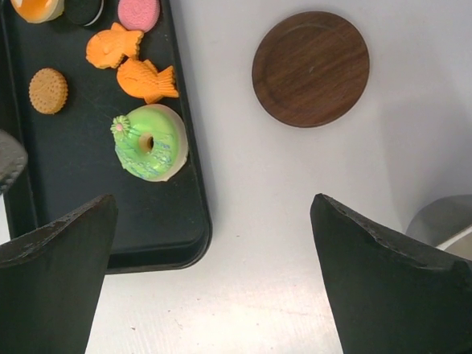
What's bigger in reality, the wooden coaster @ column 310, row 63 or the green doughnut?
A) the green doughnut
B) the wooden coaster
B
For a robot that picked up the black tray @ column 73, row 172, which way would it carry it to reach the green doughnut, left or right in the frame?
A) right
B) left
A
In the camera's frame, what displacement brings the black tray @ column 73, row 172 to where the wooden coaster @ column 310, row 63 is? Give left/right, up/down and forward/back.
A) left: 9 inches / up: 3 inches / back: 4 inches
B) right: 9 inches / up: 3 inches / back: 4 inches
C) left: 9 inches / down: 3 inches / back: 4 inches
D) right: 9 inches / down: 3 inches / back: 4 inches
B
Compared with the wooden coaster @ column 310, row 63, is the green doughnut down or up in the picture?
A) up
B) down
B
